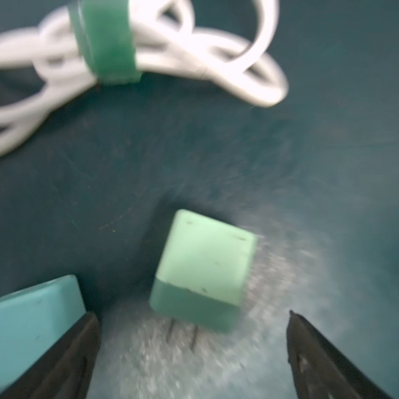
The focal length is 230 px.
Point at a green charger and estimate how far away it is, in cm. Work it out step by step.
Location: (204, 270)
Opposite edges: (160, 258), (246, 284)
Apparent span = √((246 − 160)² + (284 − 258)²) = 90 px
True span ≈ 3.9 cm
Depth = focal length × true span / apparent span = 230 × 3.9 / 90 = 10.0 cm
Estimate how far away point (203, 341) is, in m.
0.128
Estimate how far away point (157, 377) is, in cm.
12.6
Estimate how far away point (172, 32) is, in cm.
10.4
